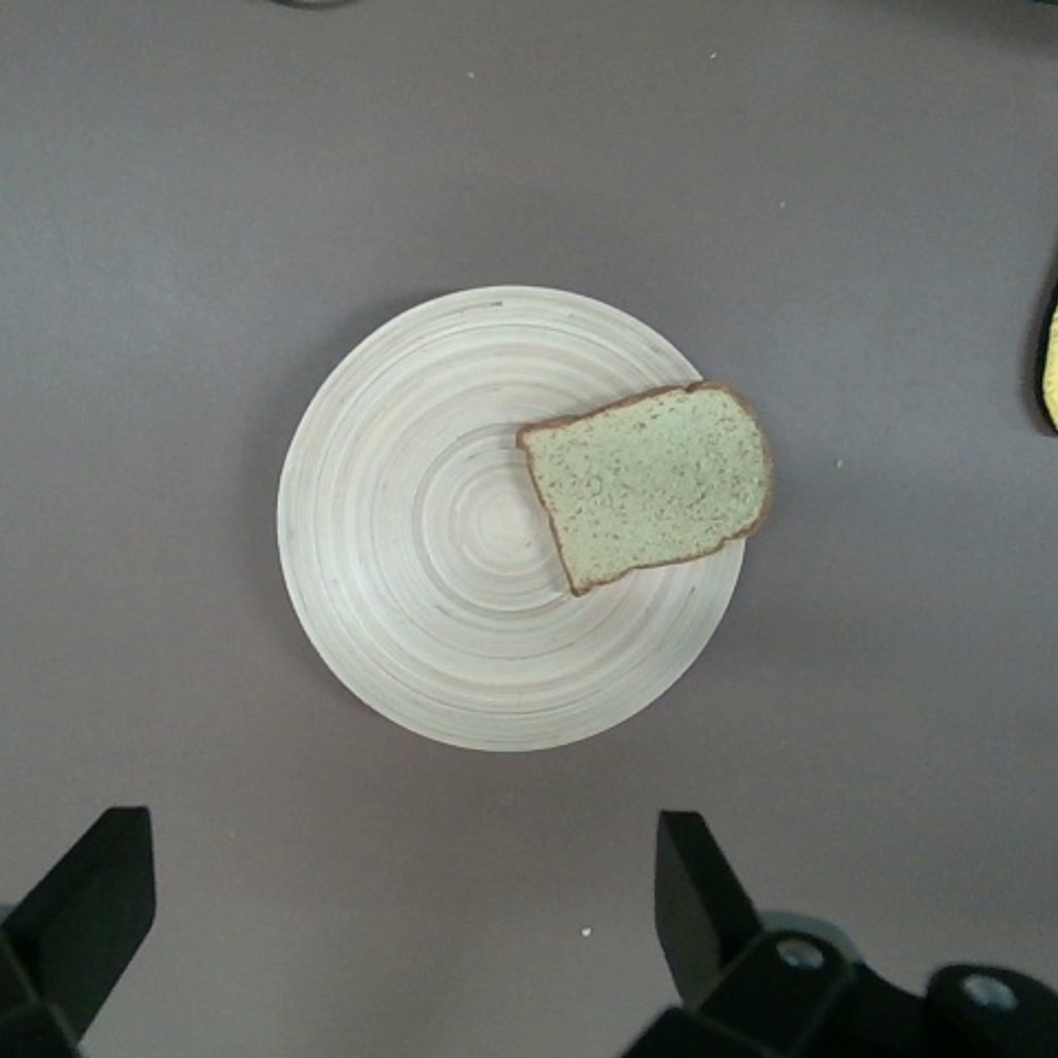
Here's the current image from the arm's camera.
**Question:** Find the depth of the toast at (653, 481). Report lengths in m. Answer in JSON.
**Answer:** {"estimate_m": 0.538}

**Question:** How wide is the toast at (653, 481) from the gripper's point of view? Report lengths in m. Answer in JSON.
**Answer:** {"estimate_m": 0.142}

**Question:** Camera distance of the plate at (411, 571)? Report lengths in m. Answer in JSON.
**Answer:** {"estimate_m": 0.573}

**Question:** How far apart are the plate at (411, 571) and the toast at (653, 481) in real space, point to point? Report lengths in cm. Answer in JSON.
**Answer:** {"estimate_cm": 16.9}

